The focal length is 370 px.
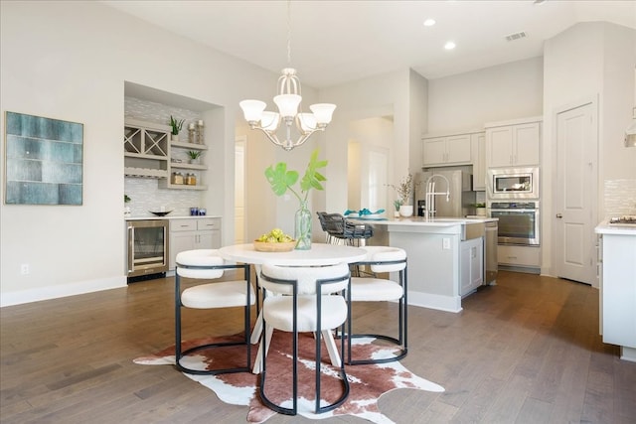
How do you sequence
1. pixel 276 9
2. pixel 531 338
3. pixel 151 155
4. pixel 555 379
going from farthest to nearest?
pixel 151 155 → pixel 276 9 → pixel 531 338 → pixel 555 379

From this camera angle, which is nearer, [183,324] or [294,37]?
[183,324]

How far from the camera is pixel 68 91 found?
4.23 m

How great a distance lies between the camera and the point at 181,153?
6090 mm

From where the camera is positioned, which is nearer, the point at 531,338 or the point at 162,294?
the point at 531,338

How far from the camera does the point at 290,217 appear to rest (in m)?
7.21

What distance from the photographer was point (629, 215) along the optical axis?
4.40 metres

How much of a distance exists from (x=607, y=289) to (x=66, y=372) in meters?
3.55

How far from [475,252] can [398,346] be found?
2.01 metres

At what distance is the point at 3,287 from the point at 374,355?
377cm

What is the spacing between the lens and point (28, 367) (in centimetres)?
236

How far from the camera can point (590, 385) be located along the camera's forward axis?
2.15 metres

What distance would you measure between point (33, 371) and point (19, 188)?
2386 mm

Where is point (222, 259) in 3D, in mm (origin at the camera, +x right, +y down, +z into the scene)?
(-614, 306, 2402)

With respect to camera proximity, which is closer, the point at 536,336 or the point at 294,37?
the point at 536,336

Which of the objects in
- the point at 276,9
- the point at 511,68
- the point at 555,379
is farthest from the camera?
the point at 511,68

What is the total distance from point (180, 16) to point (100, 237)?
2.95 metres

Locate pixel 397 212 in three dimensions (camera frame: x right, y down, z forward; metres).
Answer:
(1.03, 0.00, 4.88)

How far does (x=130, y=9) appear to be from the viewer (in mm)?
4617

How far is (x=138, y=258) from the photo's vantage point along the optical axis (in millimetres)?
5000

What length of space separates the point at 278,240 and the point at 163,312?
1840 mm

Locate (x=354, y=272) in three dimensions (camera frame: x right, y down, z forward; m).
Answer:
(0.52, 0.88, 5.42)

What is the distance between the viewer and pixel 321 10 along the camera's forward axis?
4586 mm
